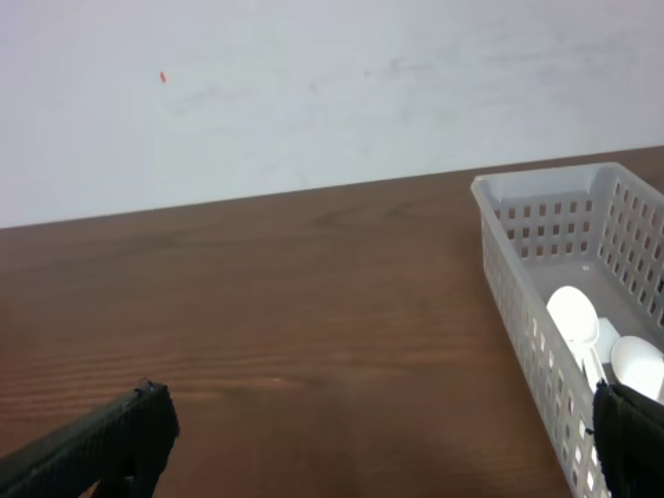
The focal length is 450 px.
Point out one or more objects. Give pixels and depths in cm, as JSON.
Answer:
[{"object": "white basket", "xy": [540, 237], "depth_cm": 38.4}, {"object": "white wall", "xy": [346, 83], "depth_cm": 53.8}]

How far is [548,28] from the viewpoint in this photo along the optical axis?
19.62 inches

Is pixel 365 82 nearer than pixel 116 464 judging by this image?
No

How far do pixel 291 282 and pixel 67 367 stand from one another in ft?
0.638

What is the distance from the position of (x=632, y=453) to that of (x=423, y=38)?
20.38 inches

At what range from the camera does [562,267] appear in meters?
0.388

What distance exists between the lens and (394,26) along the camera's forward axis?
1.647ft

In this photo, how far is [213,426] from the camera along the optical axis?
0.308 meters

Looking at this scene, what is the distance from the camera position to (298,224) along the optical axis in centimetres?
54.3

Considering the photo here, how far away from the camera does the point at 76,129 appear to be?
1.896ft

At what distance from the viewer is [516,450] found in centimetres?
25.4

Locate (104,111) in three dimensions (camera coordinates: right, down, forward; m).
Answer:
(-0.270, -0.165, 0.565)

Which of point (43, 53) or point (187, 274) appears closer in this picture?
point (187, 274)

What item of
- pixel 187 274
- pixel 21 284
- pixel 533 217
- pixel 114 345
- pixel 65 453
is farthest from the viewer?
pixel 21 284

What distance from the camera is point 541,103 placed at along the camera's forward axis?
545 mm

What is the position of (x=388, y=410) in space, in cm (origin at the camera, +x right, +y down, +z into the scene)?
(3.8, 10.7, 29.5)

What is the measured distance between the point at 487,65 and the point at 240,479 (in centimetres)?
49.9

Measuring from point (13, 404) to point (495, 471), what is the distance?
349 millimetres
